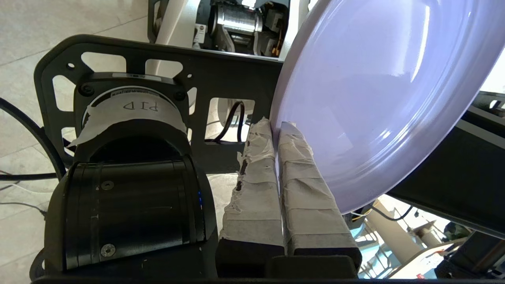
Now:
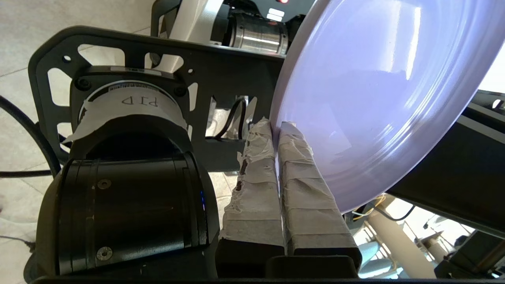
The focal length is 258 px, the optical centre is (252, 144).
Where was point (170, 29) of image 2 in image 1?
[162, 17]
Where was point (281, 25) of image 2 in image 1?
[258, 12]
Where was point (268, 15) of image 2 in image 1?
[243, 2]
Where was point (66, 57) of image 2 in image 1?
moved
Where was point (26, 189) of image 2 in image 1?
[42, 160]
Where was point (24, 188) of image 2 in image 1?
[40, 159]
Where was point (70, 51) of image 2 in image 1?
moved
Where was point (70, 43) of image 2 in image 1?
moved
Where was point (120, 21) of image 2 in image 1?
[122, 10]
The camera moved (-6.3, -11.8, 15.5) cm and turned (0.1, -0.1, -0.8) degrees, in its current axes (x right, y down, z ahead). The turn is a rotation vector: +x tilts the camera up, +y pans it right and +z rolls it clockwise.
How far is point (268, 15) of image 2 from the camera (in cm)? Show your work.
Same point in image 1: (243, 2)
Lens distortion: small
Corrected for the turn = (243, 2) rotated by (-0.1, 0.1, 0.8) degrees = (245, 2)
Shift in x = 245 - 268 = -23 px
Pixels from centre = 245 - 252 = -7 px
Depth = (focal length * move right - pixels from centre * move ahead) / shift = (258 * (-6.3) - (-7) * 15.5) / (-23) = (-1625.4 - (-108.5)) / (-23) = -1516.9 / (-23) = 66.0 cm
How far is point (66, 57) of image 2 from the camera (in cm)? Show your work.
Same point in image 1: it moved, so can't triangulate
Depth ~ 21.2 cm
